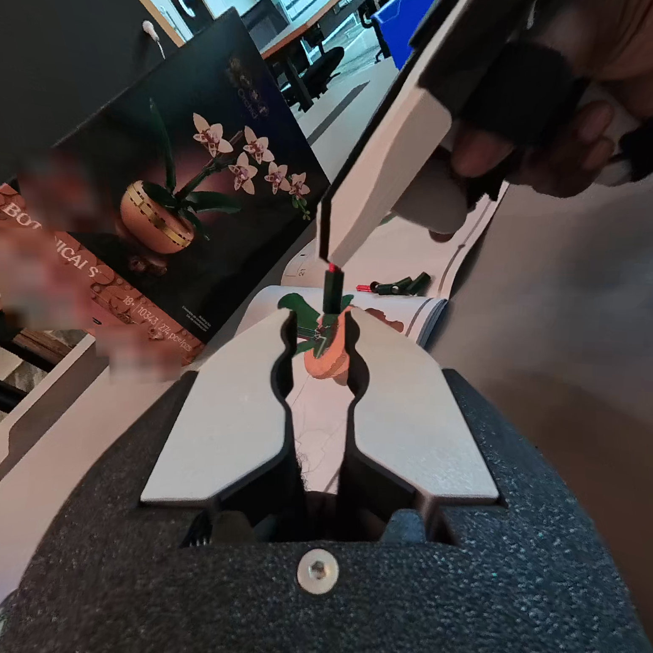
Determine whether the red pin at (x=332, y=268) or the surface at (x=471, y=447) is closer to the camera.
the surface at (x=471, y=447)
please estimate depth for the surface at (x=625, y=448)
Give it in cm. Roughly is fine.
about 13 centimetres
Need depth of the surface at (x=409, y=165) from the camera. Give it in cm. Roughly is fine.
about 11 centimetres
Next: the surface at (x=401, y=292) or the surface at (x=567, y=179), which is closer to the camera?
the surface at (x=567, y=179)
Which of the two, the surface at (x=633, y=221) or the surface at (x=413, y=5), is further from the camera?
the surface at (x=413, y=5)
